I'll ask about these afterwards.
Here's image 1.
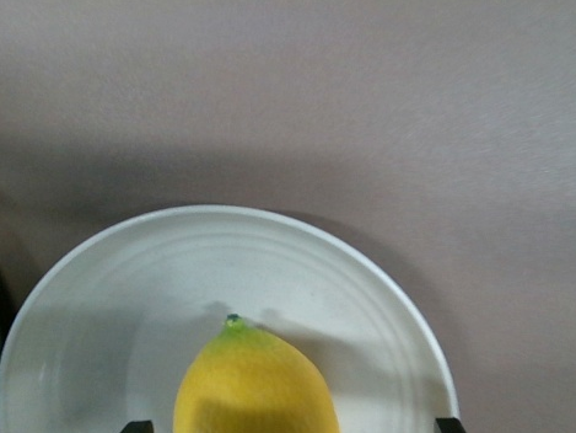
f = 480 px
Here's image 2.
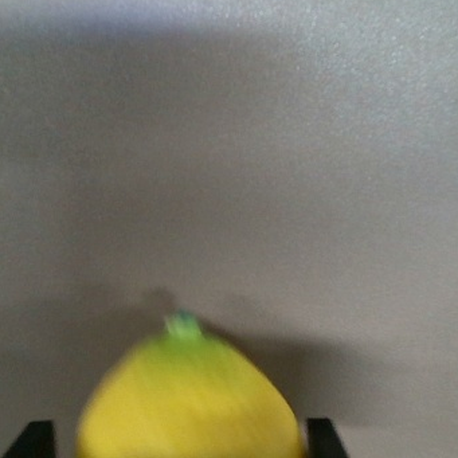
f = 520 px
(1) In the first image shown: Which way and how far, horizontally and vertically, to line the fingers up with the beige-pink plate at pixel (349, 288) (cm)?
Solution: right by 2.0 / up by 4.0
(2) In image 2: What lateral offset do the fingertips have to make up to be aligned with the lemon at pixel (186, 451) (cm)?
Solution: right by 0.4
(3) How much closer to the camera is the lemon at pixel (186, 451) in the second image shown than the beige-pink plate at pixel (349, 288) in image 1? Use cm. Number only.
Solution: 8.0
